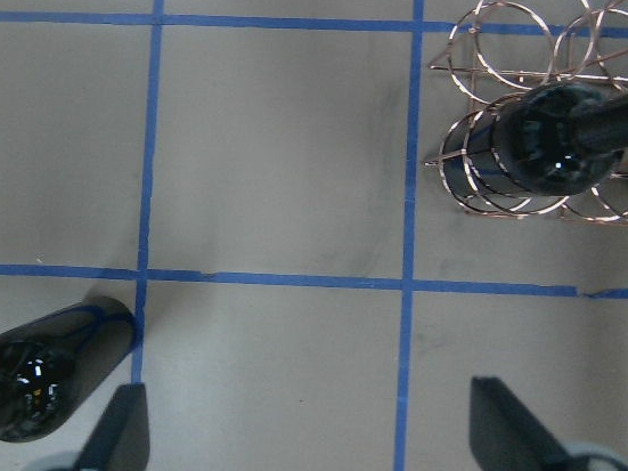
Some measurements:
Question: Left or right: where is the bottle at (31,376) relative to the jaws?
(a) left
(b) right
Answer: (a)

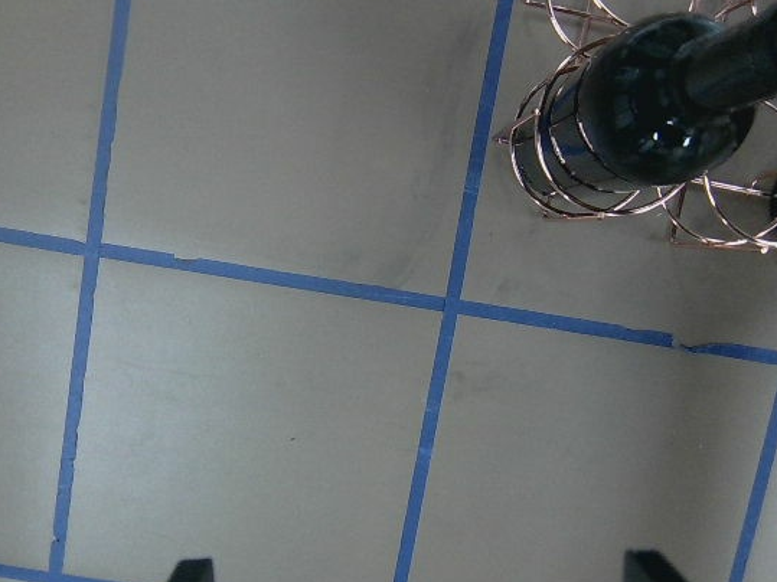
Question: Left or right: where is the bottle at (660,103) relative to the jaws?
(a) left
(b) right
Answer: (b)

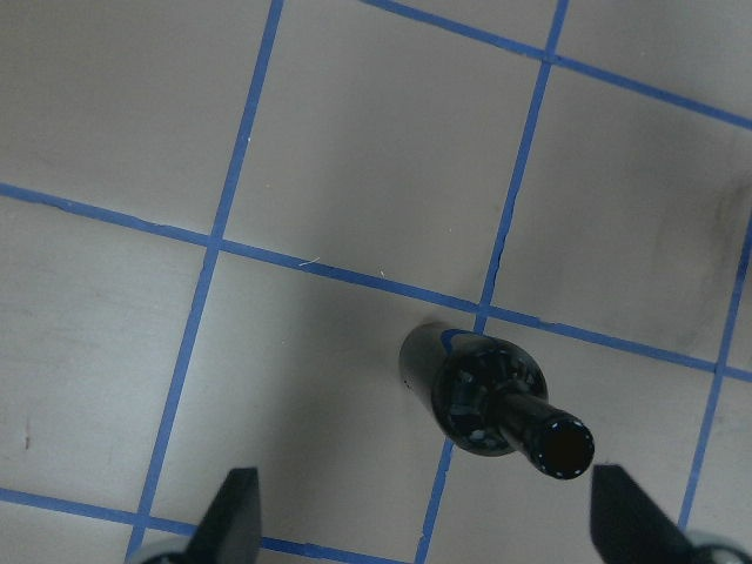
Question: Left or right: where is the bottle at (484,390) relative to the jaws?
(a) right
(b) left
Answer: (a)

